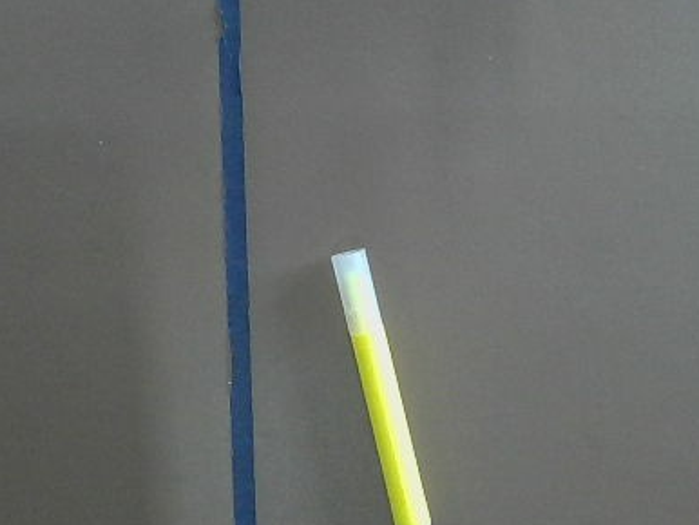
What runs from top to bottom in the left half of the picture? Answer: A dark blue strip
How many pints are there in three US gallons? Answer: There are 24 pints in three US gallons.
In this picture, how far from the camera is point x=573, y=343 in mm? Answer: The camera is 388 mm from point x=573, y=343.
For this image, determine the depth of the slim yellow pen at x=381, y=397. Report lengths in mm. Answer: About 373 mm from the camera.
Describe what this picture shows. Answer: A slim yellow stick with a pale, translucent tip reaches in from the bottom edge over a plain gray surface, to the right of a dark blue strip.
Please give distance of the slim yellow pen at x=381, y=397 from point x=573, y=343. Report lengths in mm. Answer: Just about 91 mm.
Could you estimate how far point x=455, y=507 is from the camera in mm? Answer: Close to 392 mm.
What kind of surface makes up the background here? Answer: A plain gray surface
